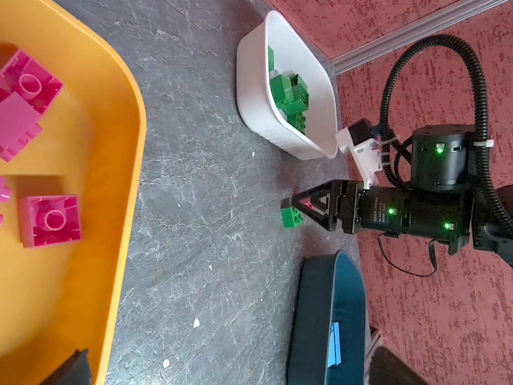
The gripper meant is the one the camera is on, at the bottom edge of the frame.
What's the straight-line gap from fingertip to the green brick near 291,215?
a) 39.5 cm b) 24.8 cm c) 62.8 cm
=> a)
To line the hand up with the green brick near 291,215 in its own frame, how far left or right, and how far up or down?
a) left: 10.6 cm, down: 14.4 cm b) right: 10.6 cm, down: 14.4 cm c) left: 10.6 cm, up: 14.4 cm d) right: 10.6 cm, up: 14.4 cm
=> b)
